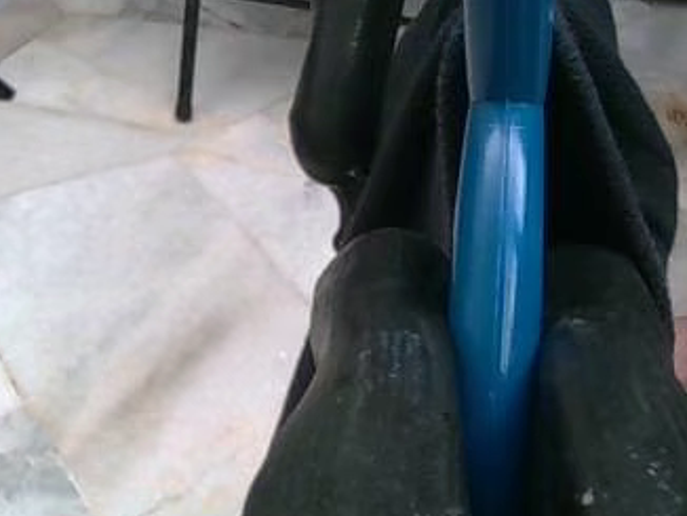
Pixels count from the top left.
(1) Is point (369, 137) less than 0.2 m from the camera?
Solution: yes
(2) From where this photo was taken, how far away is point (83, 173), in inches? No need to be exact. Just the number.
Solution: 45
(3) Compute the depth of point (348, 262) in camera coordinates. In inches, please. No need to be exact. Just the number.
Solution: 4
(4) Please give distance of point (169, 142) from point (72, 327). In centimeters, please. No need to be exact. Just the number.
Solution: 32
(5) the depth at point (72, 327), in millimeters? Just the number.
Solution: 971
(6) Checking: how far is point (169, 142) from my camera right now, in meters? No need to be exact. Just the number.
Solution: 1.17
